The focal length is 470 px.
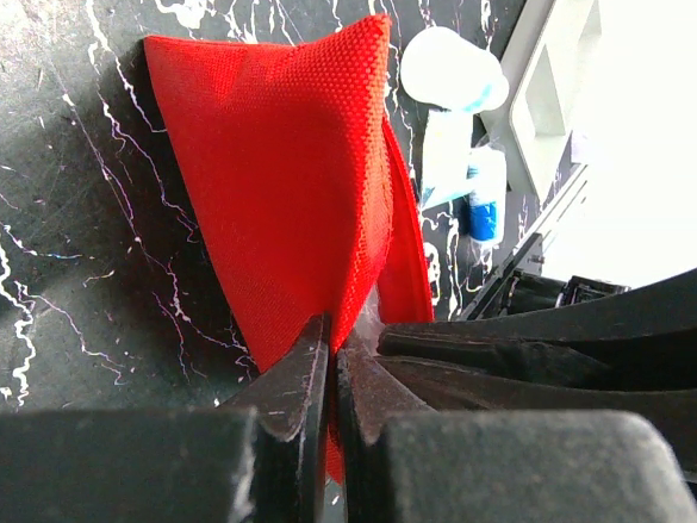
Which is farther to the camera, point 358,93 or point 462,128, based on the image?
point 462,128

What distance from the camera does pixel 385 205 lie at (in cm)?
12.6

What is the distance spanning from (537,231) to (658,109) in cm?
22.0

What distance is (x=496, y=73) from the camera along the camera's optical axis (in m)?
0.33

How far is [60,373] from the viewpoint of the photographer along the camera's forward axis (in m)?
0.18

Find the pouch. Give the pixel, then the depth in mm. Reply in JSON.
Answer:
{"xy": [281, 182], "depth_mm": 130}

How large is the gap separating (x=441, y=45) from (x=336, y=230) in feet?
0.77

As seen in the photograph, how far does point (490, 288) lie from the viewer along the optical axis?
525mm

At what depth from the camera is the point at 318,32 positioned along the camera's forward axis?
0.25m

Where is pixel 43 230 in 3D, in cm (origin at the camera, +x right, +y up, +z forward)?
(-11.2, 1.1, 16.8)

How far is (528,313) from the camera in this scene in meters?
0.15

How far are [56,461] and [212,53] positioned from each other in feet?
0.46

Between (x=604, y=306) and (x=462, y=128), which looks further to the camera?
(x=462, y=128)

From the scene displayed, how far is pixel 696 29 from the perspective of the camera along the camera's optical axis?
542 mm

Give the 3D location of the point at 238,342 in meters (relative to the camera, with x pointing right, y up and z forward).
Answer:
(-0.060, -0.044, 0.252)

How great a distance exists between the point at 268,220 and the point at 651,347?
0.371 feet

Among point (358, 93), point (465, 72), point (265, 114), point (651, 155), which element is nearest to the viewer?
point (358, 93)

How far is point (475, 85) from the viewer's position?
1.030ft
